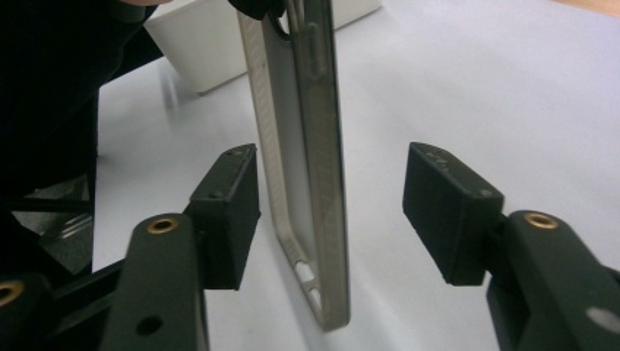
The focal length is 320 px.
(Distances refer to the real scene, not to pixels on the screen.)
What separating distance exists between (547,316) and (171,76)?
1.513ft

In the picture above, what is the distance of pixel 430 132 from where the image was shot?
0.254 meters

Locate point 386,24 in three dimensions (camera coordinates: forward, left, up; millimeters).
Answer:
(380, -93, 181)

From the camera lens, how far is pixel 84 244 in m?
1.147

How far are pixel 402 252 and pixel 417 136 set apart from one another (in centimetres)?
10.2

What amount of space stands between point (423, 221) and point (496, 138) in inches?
6.92

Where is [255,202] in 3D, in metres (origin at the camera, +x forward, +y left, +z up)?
(0.104, 0.018, -0.009)

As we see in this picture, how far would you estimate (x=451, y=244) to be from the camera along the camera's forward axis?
83mm

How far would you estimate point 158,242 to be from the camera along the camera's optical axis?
0.215 ft

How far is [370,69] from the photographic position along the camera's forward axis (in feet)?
1.079

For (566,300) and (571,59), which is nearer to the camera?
(566,300)

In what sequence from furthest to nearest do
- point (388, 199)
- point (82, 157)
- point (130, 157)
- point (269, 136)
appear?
point (82, 157), point (130, 157), point (388, 199), point (269, 136)

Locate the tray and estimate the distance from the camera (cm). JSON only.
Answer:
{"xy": [218, 44], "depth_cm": 33.8}

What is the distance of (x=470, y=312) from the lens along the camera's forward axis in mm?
167

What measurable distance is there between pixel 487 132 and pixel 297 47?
0.201m

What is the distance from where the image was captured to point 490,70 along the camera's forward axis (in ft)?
0.930

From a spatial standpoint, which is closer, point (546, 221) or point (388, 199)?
point (546, 221)

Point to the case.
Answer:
[306,146]

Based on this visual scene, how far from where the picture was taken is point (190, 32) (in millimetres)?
317
